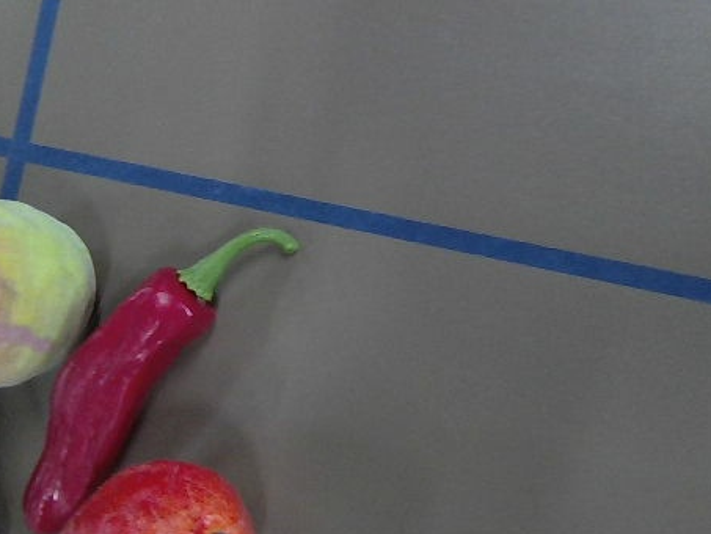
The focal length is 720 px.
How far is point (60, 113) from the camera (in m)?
0.359
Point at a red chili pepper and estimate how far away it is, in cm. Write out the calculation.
Pixel: (105, 379)
Endpoints: (25, 489), (242, 234)
Size in the image = √((242 − 25)² + (489 − 234)²) = 335 px
Actual size ≈ 15.2 cm
Depth = focal length × actual size / size in the image = 720 × 15.2 / 335 = 32.7 cm
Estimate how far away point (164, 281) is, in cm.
31.1
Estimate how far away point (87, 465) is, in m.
0.317
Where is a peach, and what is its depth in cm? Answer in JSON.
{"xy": [19, 269], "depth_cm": 29.1}
